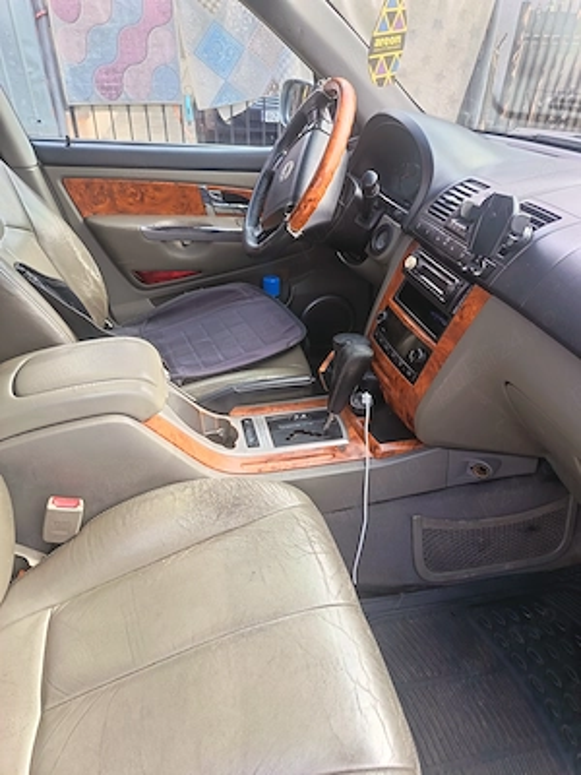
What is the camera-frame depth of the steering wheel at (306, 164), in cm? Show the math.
Edges: (339, 77), (271, 249)
Real size across the line of sight ≈ 39.6 cm
Apparent size = √((339 - 271)² + (249 - 77)²) = 185 px
Focal length ≈ 540 px
Distance = focal length · real size / apparent size = 540 · 39.6 / 185 = 115.6 cm
